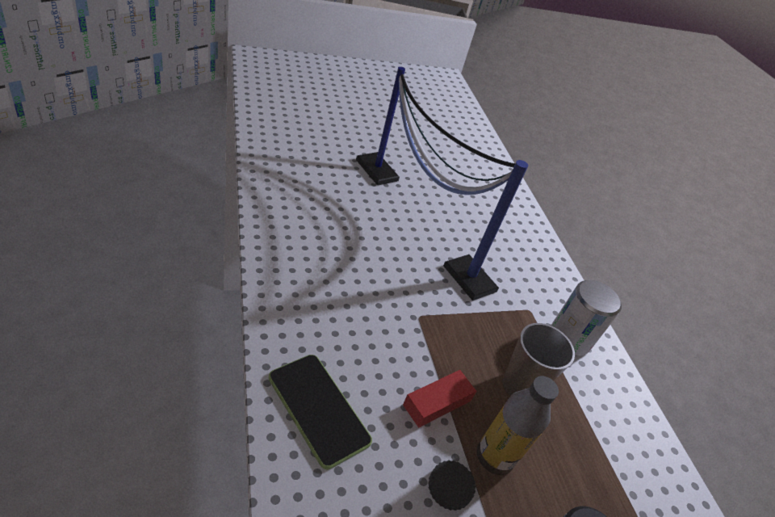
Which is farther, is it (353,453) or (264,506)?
(353,453)

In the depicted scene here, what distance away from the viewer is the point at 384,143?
1111 millimetres

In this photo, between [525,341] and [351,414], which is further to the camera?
[525,341]

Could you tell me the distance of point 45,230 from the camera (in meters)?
2.085

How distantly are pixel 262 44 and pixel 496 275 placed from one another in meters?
0.886

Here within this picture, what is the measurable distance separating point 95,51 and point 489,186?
7.639 feet

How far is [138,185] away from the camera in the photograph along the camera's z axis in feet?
7.756

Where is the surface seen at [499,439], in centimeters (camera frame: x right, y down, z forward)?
(13.8, 22.4, 69.4)

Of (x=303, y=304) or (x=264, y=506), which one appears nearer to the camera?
(x=264, y=506)

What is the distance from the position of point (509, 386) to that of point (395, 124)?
0.721 m

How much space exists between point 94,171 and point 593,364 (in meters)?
2.209

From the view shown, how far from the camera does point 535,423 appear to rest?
65.2cm

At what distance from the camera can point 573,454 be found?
30.79 inches

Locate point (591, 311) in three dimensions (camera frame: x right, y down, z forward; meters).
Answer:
(0.307, 0.080, 0.843)

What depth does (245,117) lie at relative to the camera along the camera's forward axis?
1204mm

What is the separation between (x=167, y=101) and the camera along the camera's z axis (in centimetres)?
284.8

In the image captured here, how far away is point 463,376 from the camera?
802 mm
